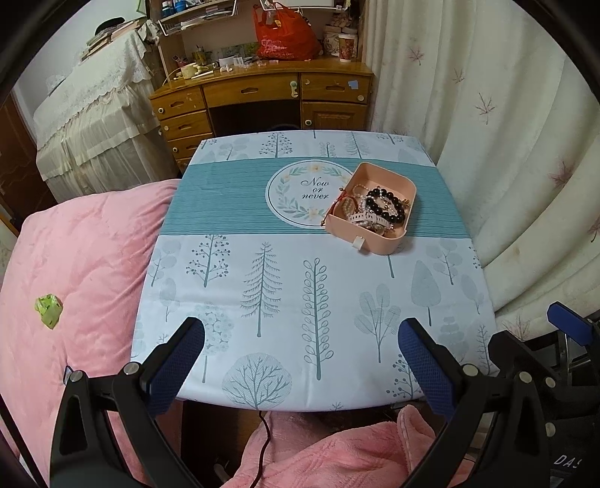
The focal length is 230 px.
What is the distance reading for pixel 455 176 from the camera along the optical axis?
1.442 ft

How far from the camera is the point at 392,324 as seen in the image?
0.322 m

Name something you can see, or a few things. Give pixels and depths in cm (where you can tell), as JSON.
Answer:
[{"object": "white watch strap", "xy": [366, 218], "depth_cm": 35.2}, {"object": "pink tray", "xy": [406, 185], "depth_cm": 42.9}, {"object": "small table", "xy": [263, 301], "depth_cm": 35.1}, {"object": "pink bed", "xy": [74, 262]}, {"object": "red cord", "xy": [334, 204]}, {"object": "wooden desk", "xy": [263, 89], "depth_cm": 90.5}]

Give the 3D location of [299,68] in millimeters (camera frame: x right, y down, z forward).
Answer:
(-1, -854, 810)

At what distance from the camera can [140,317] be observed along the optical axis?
0.338 meters

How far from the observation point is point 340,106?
96.7 centimetres

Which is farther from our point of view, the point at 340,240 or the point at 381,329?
the point at 340,240

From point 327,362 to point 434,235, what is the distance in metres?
0.312

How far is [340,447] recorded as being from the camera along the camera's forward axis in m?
0.169

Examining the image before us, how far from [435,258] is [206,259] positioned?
0.420 m

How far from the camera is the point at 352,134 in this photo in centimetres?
58.1

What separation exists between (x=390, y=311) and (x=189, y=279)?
33.9 cm

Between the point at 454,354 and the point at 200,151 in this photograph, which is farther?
the point at 200,151

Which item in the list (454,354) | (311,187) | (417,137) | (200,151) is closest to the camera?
(454,354)

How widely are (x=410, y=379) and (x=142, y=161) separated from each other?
5.249 ft

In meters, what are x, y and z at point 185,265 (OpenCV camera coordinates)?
(-0.209, 0.019, 0.388)

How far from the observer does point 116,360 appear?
0.409 m

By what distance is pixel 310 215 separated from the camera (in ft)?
1.417
